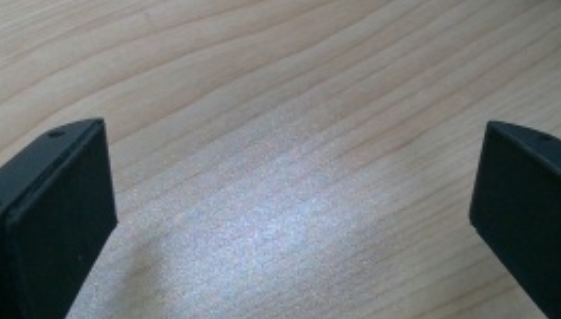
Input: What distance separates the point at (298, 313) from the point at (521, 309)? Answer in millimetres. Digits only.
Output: 55
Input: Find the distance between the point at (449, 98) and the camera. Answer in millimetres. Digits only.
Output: 145
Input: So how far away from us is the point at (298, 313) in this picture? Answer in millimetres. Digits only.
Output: 111
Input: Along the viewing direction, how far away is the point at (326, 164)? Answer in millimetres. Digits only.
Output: 131
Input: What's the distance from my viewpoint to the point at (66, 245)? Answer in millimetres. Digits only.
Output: 79
